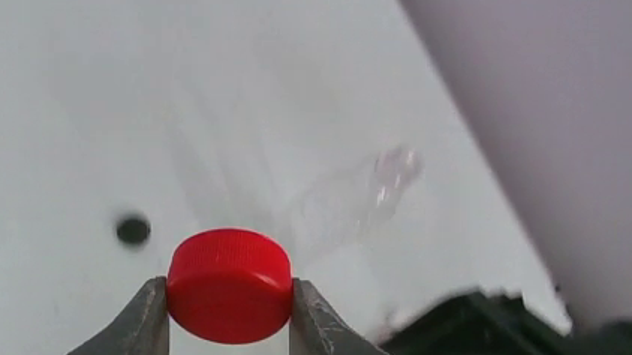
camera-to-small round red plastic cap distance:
13 cm.
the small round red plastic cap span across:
3 cm.
